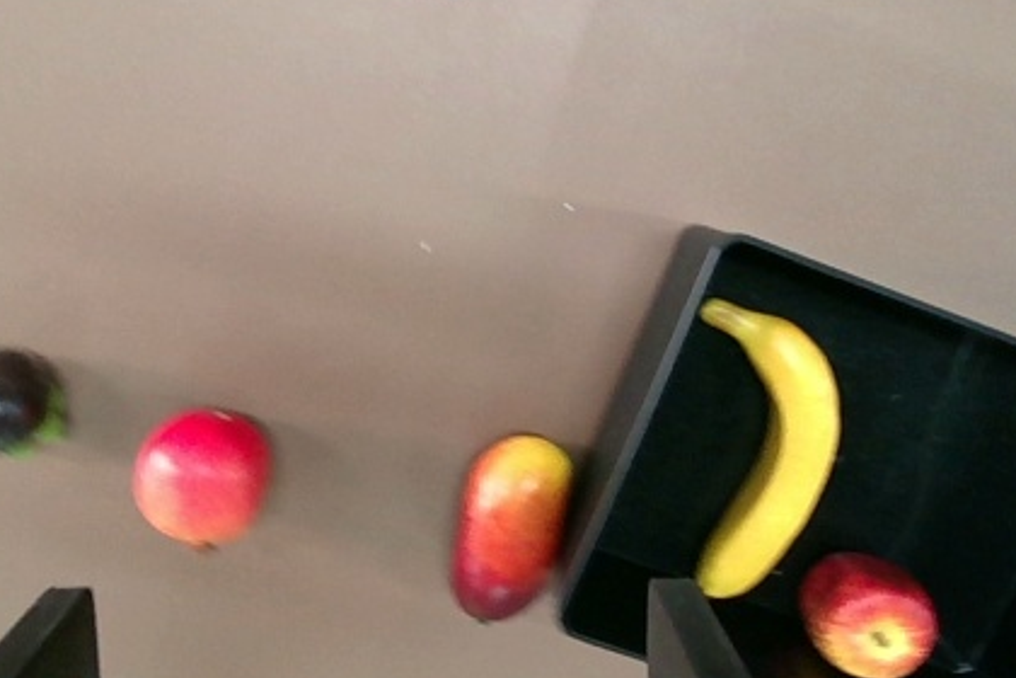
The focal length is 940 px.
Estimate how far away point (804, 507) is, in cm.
55.6
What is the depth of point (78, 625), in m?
0.143
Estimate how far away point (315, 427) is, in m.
0.601
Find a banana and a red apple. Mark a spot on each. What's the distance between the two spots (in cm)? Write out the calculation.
Banana: at (772, 507), depth ≈ 55.9 cm
Red apple: at (869, 616), depth ≈ 55.7 cm
Offset in the image plane ≈ 8.7 cm
Depth offset = 55.9 - 55.7 = 0.2 cm
Total distance = √(offset in the image plane² + depth offset²) = √(8.7² + 0.2²) = 8.7 cm
